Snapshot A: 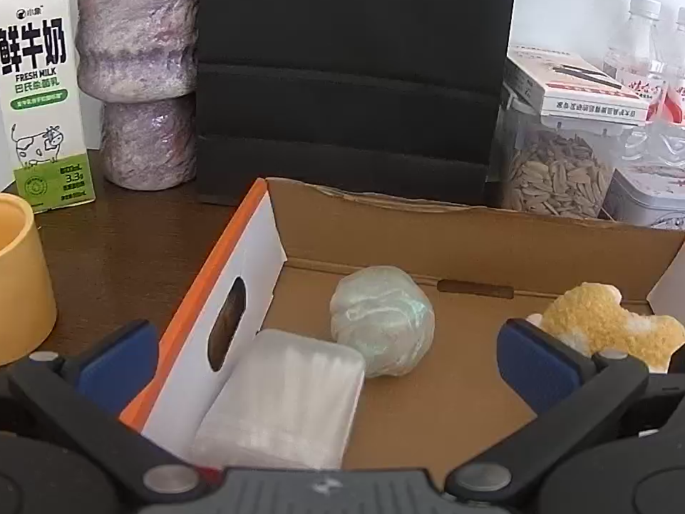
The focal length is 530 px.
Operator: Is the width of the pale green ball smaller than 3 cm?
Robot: no
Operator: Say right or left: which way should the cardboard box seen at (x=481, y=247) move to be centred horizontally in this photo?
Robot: left
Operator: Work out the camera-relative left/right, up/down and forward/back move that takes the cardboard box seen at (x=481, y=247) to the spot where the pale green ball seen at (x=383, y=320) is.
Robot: 8.1 cm left; 2.8 cm down; 9.7 cm back
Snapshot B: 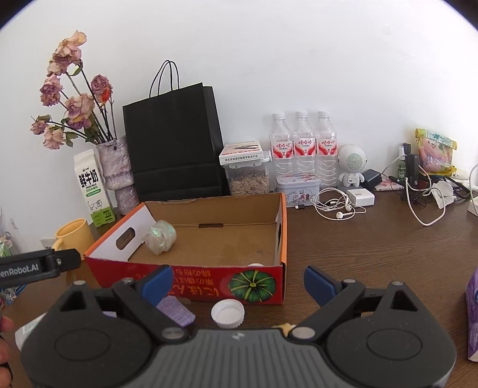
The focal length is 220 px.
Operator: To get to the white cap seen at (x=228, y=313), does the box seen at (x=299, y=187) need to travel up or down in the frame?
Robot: down
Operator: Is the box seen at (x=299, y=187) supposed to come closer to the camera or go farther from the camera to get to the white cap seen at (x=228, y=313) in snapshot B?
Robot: closer
